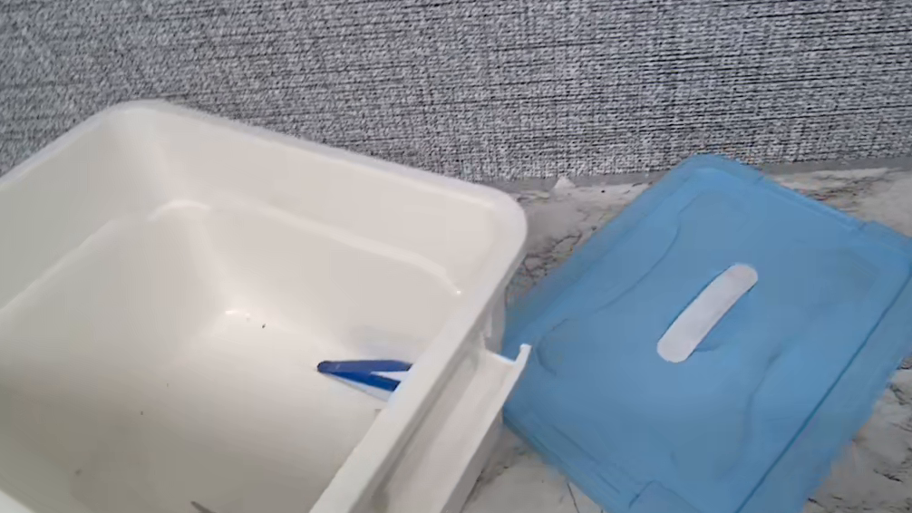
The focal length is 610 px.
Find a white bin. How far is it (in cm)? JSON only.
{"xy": [76, 352], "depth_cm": 42.4}
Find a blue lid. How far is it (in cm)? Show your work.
Location: (723, 329)
Endpoints: (579, 248), (848, 440)
Size in the image = sqrt((848 - 579)^2 + (440 - 248)^2) = 330 px
Actual size ≈ 24.1 cm
Depth = focal length * actual size / size in the image = 610 * 24.1 / 330 = 44.5 cm
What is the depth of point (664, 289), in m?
0.49
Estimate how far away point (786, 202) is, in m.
0.53
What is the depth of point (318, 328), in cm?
48.3
